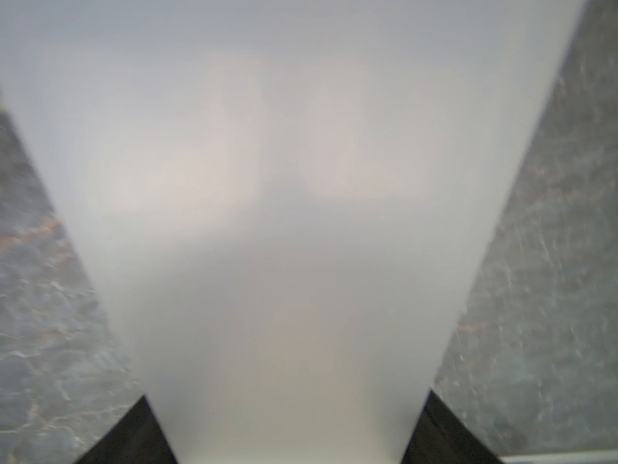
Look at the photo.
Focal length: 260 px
Prompt: I'd like the distance from the camera to the surface at column 509, row 364. Reply in plain English.
Response: The distance from the camera to the surface at column 509, row 364 is 27.3 cm.

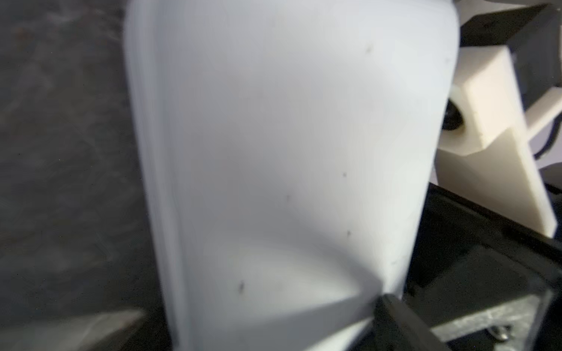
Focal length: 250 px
Prompt: I'd like the distance from the camera to the surface at column 36, row 344. Reply in plain English.
Response: The distance from the camera to the surface at column 36, row 344 is 7.0 cm.

